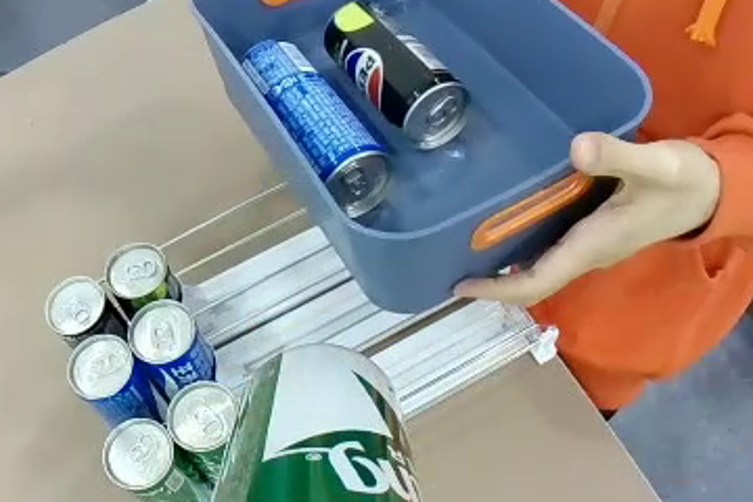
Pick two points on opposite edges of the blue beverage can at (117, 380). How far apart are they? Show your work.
Actual span ≈ 4.7 cm
Opposite edges: (87, 400), (140, 366)
Apparent span = √((140 − 87)² + (400 − 366)²) = 63 px
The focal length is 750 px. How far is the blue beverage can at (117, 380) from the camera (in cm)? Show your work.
Depth = focal length × actual span ÷ apparent span = 750 × 4.7 ÷ 63 = 56.0 cm
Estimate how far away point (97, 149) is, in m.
0.806
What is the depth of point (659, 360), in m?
0.638
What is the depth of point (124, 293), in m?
0.586
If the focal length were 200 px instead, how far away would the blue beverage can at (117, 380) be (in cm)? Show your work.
Depth = focal length × actual span ÷ apparent span = 200 × 4.7 ÷ 63 = 14.9 cm
